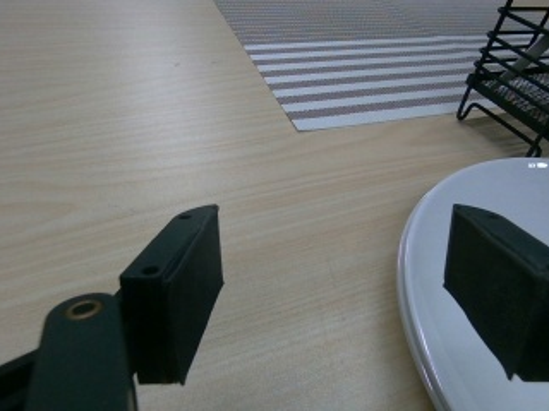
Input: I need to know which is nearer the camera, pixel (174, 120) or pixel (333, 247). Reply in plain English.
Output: Pixel (333, 247) sits closer.
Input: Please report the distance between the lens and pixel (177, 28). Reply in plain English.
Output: The depth is 373 mm.
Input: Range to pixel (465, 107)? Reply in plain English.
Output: It's about 282 mm away.
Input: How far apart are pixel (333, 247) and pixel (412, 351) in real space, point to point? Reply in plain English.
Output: I'd say 63 mm.
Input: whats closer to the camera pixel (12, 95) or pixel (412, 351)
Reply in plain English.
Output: Pixel (412, 351) is nearer.
